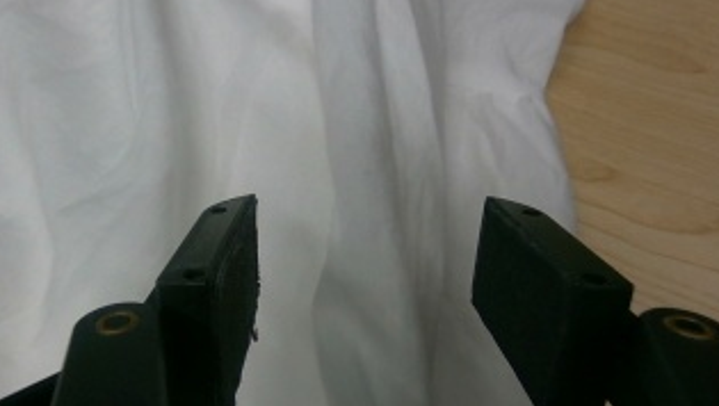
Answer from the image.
| sensor-to-spot at pixel 83,283 distance (cm) | 13 |
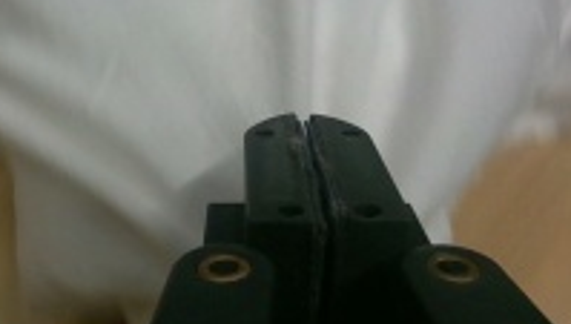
| sensor-to-spot at pixel 199,311 distance (cm) | 7 |
